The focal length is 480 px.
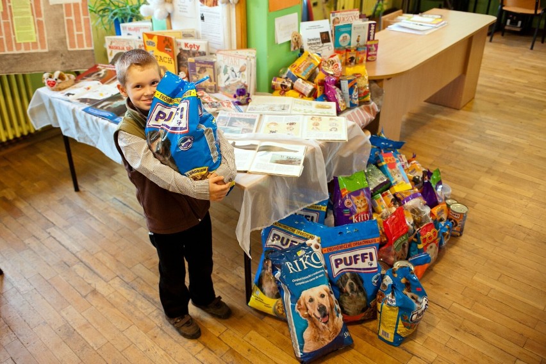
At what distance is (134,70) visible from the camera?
1.52 m

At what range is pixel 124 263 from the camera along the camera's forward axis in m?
2.47

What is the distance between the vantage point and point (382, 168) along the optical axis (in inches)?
103

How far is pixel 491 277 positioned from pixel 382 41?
1846 millimetres

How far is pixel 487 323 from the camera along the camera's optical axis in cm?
211

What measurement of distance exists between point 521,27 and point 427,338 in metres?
5.53

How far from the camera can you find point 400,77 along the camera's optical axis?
3.06 m

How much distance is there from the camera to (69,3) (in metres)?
2.97

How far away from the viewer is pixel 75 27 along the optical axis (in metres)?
3.04

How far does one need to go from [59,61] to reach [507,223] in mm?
2877

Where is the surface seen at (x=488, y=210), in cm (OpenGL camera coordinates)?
(128, -17, -286)

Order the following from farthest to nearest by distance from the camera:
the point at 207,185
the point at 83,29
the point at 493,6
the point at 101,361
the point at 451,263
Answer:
the point at 493,6 > the point at 83,29 > the point at 451,263 > the point at 101,361 > the point at 207,185

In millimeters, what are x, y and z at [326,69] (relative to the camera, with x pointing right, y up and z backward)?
(285, 599, -2568)

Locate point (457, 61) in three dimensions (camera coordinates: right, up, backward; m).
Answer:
(1.50, 0.98, -3.91)

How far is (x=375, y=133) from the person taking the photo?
3.01 metres

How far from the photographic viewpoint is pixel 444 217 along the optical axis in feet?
8.45

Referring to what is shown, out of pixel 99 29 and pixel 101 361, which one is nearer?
pixel 101 361

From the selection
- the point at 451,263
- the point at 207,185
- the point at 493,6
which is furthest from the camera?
the point at 493,6

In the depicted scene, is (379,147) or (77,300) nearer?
(77,300)

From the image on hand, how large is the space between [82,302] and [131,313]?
0.84 ft

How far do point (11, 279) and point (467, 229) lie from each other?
2.41m

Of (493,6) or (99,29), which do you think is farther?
(493,6)

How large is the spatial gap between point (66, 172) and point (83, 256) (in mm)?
976
